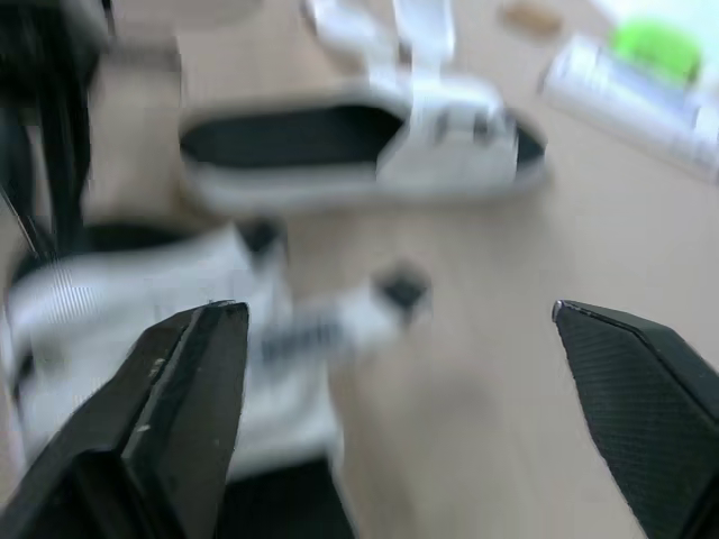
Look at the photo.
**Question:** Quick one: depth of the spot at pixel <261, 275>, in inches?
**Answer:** roughly 6.7 in

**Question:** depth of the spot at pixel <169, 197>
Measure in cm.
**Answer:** roughly 25.6 cm

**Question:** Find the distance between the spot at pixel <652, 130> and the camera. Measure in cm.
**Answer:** roughly 42.5 cm

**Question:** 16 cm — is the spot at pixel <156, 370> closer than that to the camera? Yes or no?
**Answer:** yes

